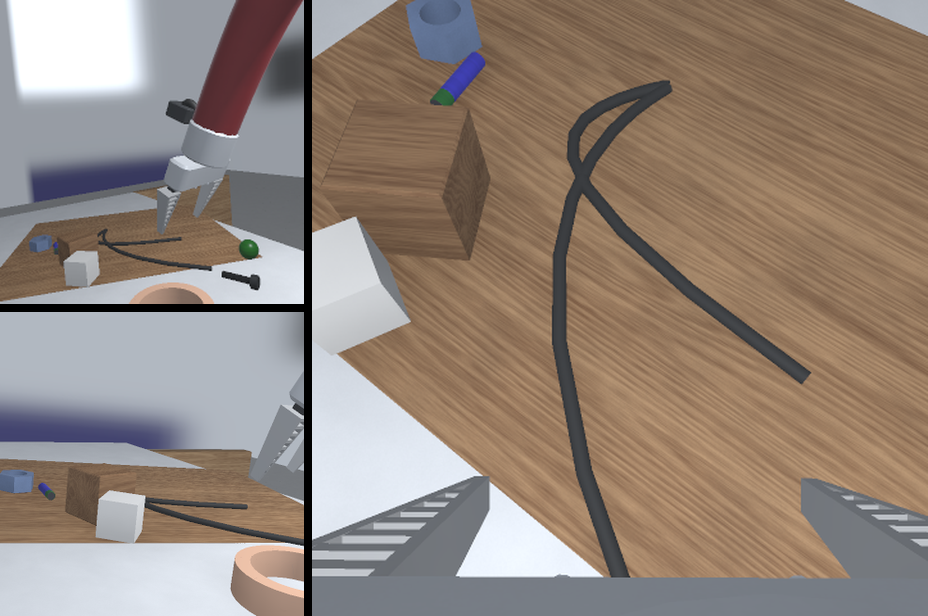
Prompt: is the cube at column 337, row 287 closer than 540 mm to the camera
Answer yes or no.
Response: yes

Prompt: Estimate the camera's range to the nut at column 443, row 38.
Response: about 324 mm

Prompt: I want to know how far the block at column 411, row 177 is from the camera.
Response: about 234 mm

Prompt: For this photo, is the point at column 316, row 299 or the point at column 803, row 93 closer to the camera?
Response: the point at column 316, row 299

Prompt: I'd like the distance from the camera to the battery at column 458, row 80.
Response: about 321 mm

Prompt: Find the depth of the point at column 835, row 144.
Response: about 313 mm

